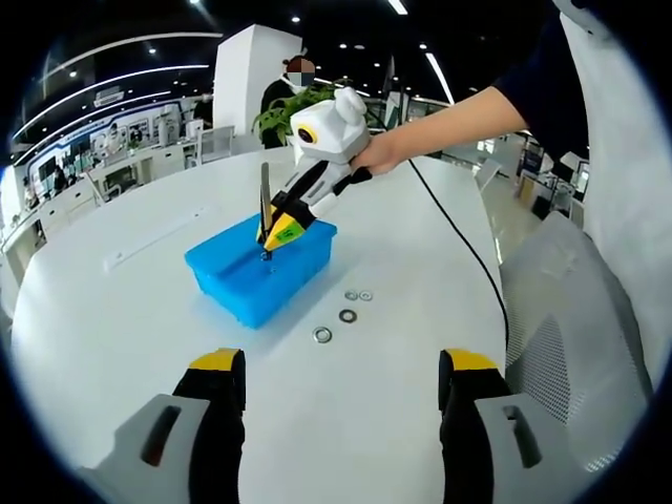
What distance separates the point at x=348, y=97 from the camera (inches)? 7.3
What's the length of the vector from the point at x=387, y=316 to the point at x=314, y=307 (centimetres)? 8.4
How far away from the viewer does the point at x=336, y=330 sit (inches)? 8.6
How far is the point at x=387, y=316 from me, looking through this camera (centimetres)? 24.0
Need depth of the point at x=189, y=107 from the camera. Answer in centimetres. 359.7
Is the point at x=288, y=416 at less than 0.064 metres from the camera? No.
